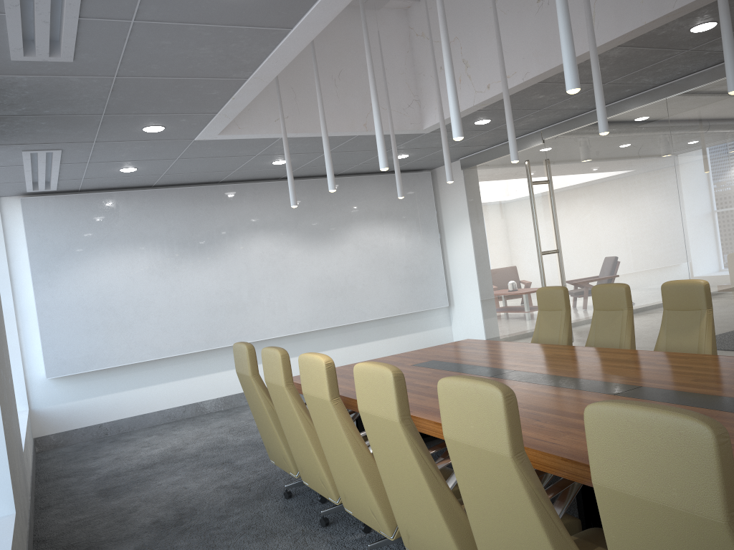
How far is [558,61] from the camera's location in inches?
231

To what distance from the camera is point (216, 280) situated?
966 cm

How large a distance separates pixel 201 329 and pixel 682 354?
676 centimetres

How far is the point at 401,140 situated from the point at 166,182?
3.51 m

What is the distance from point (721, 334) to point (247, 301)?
21.1 feet

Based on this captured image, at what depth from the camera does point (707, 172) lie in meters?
7.00

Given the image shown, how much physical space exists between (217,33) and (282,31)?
0.42m

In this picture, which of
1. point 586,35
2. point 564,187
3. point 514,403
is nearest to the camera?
point 514,403

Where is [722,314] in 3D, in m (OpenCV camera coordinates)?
(3.95, 0.44, 7.06)

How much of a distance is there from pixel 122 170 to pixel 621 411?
24.0 feet

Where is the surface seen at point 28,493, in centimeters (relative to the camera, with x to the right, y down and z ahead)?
(-309, 199, 581)

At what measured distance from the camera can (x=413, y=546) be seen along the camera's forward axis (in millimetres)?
3458

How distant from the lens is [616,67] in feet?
20.6

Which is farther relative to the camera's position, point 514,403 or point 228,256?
point 228,256

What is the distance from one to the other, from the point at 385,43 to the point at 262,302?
4365mm

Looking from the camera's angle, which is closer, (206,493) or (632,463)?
(632,463)

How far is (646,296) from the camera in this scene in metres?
7.91

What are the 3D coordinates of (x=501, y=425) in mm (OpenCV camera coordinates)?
(487, 544, 2301)

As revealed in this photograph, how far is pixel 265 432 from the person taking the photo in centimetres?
543

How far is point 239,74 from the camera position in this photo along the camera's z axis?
16.1ft

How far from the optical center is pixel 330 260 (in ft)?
34.6

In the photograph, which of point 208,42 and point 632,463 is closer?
point 632,463

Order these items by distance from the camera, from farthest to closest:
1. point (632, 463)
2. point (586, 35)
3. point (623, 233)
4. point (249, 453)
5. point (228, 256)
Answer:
point (228, 256), point (623, 233), point (249, 453), point (586, 35), point (632, 463)
